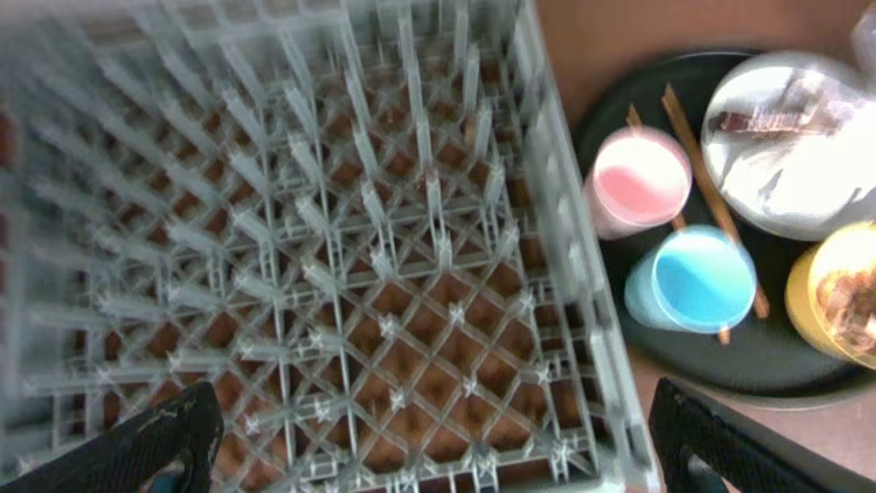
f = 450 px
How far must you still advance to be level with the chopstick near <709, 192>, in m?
0.349 m.

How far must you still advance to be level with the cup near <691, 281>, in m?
0.262 m.

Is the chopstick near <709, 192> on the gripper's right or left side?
Right.

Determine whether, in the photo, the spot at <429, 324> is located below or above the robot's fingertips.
Above.

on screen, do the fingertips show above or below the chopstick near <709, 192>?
Below.

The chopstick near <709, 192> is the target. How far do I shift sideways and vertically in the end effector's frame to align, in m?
Right 0.270 m, down 0.072 m.

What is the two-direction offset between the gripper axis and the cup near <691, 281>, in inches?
Right 8.7 in, down 4.9 in.

